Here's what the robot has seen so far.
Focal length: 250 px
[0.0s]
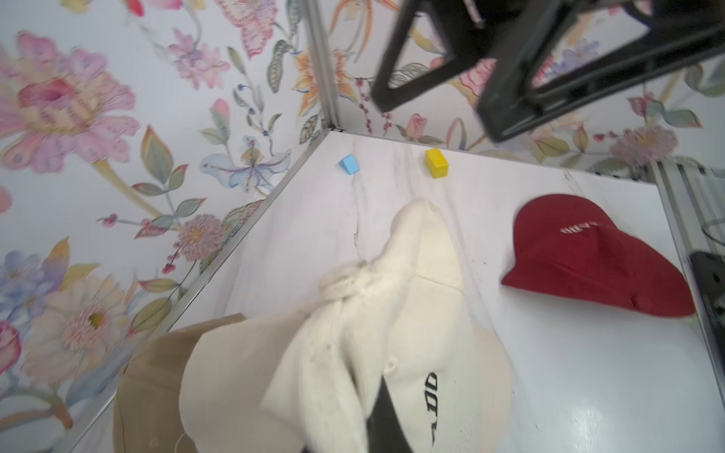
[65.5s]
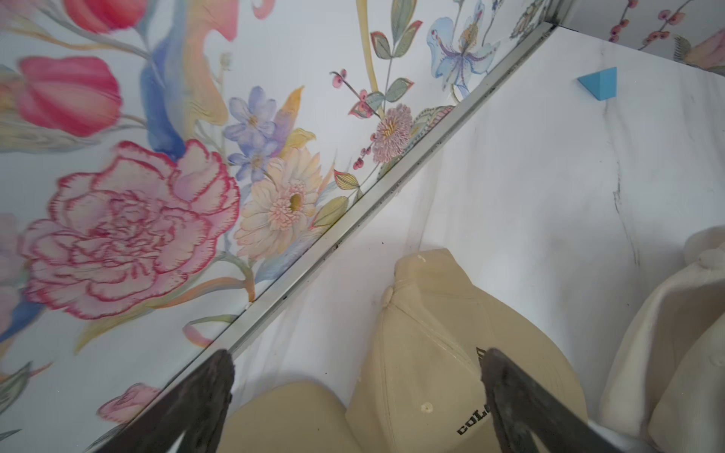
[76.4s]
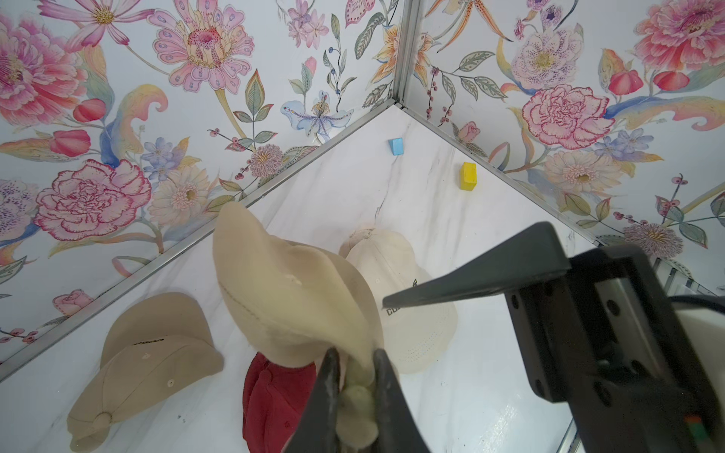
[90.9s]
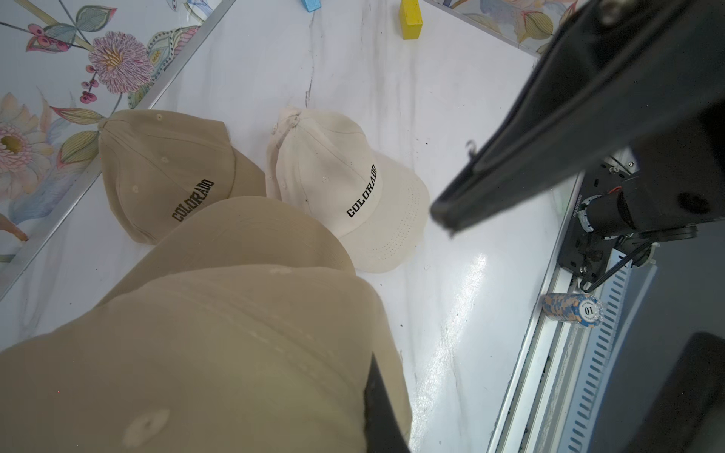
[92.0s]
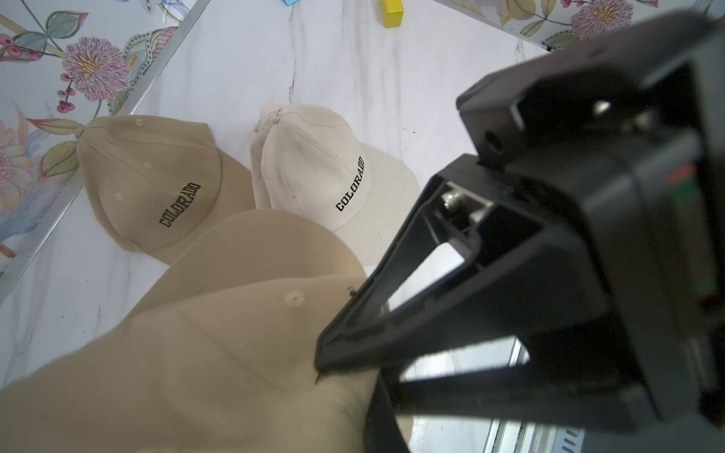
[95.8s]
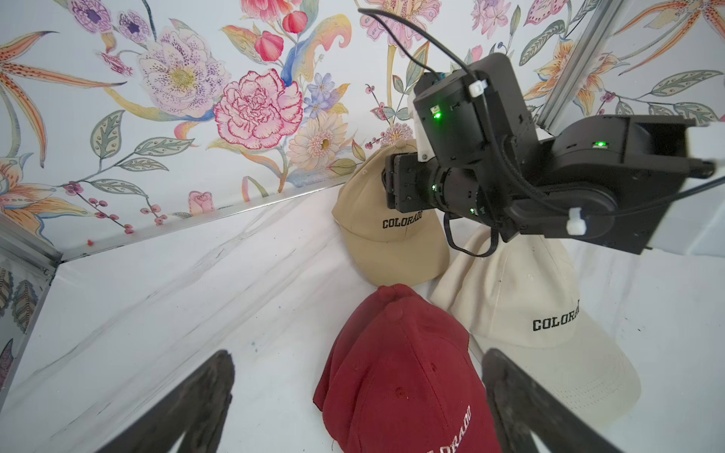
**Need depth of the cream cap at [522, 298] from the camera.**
30.9 cm

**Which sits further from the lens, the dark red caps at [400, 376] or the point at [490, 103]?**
The dark red caps at [400, 376]

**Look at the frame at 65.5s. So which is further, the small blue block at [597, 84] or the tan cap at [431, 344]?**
The small blue block

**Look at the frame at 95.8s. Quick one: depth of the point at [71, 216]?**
44.6 cm

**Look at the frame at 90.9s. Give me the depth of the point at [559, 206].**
43.7 cm

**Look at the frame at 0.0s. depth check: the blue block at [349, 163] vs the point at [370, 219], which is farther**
The blue block at [349, 163]

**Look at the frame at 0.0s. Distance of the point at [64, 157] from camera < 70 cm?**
Yes

